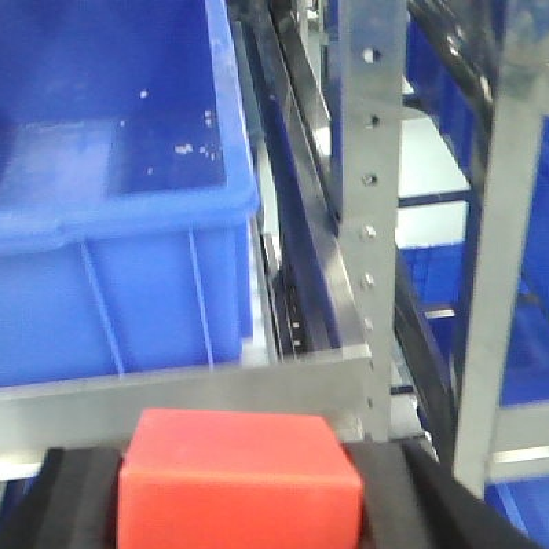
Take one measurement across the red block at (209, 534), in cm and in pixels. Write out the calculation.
True size ≈ 3.5 cm
Edges: (114, 534), (362, 534)
Size in pixels = 362 − 114 = 248 px
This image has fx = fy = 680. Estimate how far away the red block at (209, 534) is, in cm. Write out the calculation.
Depth = focal length × true size / size in pixels = 680 × 3.5 / 248 = 9.6 cm
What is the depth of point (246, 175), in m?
0.435
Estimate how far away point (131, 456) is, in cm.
9.6
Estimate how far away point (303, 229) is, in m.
0.697
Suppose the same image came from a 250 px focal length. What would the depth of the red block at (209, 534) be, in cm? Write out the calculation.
Depth = focal length × true size / size in pixels = 250 × 3.5 / 248 = 3.5 cm
